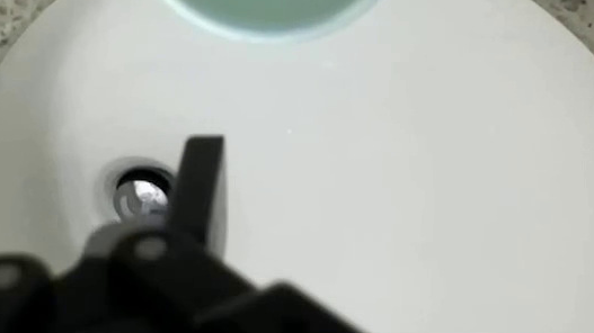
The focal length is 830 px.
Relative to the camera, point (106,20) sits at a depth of 31.7 centimeters.
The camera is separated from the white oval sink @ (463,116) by 32.8 centimeters.
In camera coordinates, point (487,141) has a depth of 33.3 centimeters.
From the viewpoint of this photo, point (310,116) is 33.6 centimeters away.
